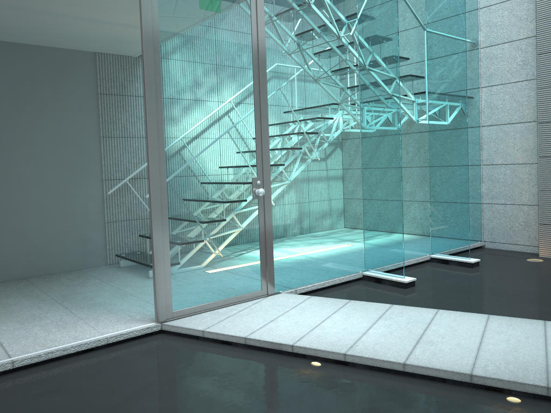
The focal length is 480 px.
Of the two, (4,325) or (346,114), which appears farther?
(346,114)

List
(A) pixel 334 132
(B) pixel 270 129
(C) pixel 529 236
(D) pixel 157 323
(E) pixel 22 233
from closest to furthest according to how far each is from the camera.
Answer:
(D) pixel 157 323 → (B) pixel 270 129 → (A) pixel 334 132 → (E) pixel 22 233 → (C) pixel 529 236

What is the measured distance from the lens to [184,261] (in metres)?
2.84

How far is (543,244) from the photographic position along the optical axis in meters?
4.40

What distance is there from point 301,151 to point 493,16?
2.87 m

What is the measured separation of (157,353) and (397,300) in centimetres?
162

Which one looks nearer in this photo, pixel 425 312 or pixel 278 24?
pixel 425 312

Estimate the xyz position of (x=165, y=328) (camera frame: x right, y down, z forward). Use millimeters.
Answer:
(-622, 789, 2707)

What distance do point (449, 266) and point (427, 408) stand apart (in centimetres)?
259

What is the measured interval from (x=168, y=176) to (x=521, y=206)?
3633 mm

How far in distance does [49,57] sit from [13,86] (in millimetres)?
403

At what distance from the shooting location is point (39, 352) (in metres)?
2.34

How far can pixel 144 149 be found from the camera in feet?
15.5

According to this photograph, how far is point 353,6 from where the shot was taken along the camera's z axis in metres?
3.74

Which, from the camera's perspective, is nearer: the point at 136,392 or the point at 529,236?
the point at 136,392

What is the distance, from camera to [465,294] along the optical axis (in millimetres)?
3297

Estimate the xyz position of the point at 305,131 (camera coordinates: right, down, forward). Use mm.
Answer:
(215, -421, 3433)

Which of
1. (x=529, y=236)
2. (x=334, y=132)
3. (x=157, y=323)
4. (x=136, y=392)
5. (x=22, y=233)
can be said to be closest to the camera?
(x=136, y=392)

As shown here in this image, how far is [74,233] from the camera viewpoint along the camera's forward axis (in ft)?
14.3

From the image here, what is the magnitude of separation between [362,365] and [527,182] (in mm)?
3352

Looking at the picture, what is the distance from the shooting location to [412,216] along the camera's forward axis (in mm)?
4259

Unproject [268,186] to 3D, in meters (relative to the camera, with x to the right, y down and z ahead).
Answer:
(-0.05, -0.02, 3.22)

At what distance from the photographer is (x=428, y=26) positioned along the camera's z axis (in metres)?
4.33
